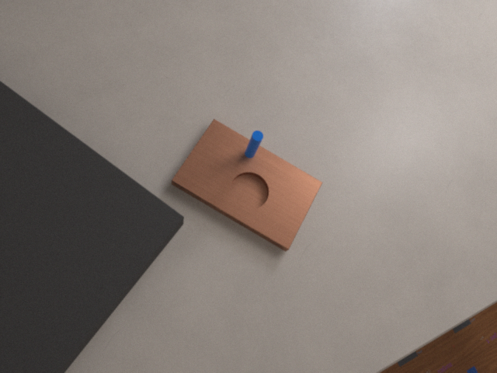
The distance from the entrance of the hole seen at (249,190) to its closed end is 0.6 centimeters.
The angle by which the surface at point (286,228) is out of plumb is 90 degrees.
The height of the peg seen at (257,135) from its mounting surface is 3.4 centimeters.
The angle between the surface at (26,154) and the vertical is 90 degrees.
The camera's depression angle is 69 degrees.
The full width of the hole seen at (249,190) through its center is 3.2 centimeters.
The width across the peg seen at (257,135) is 0.9 centimeters.
